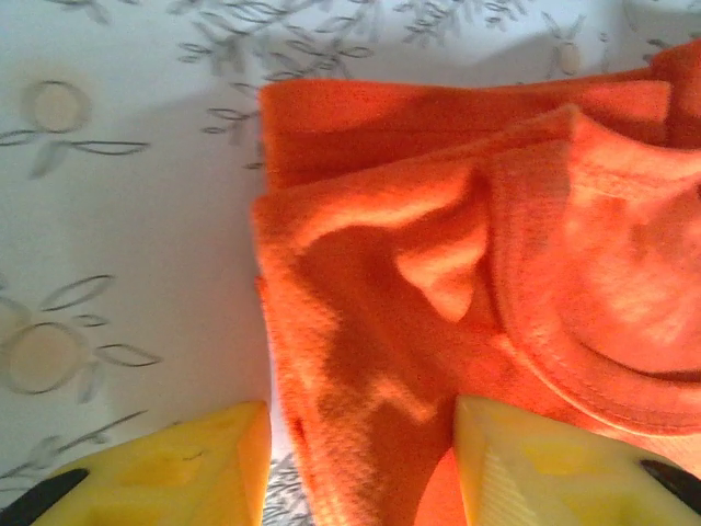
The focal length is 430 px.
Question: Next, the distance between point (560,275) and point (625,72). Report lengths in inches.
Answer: 3.1 in or so.

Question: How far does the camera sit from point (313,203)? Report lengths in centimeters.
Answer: It's about 8.3 cm away.

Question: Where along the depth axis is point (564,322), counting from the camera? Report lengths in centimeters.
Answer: Maybe 11.2 cm.

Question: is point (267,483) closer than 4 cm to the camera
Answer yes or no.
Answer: no

